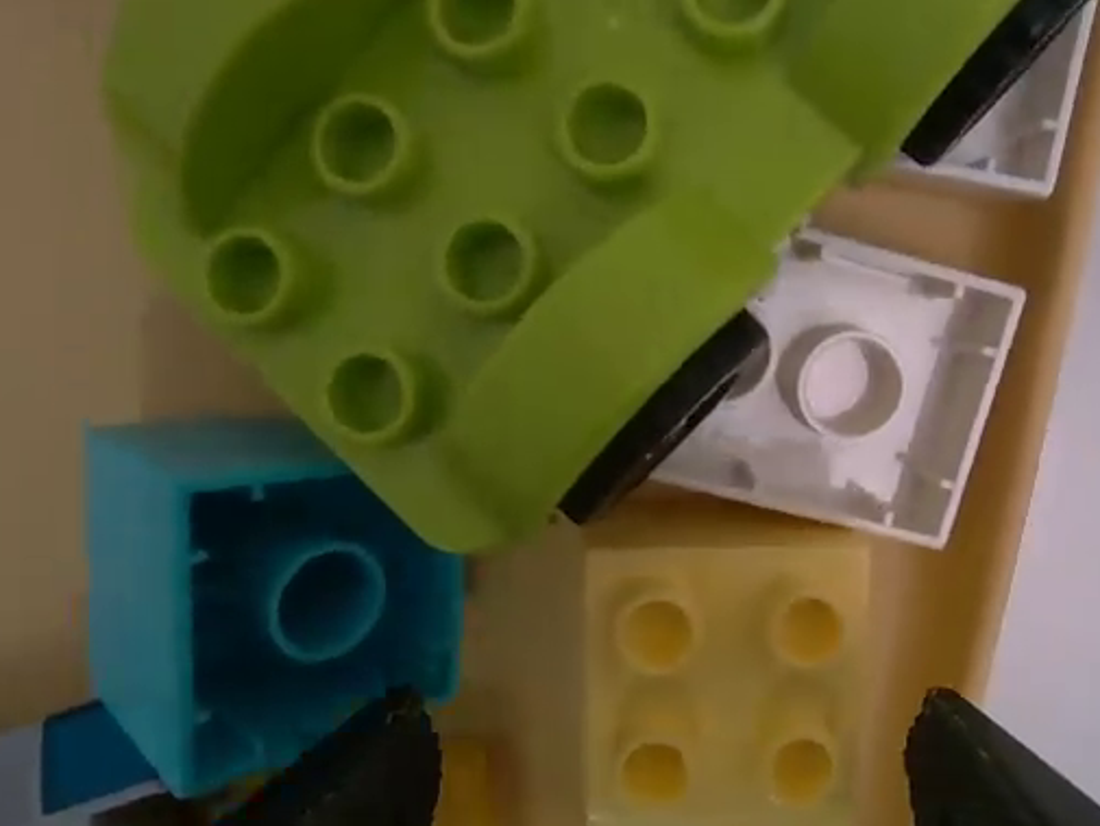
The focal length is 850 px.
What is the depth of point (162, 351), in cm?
10.6
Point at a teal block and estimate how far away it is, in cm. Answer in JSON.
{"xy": [275, 593], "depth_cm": 8.7}
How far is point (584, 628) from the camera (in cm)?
9.5
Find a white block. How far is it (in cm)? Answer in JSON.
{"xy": [854, 384], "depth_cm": 10.1}
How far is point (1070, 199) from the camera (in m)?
0.098
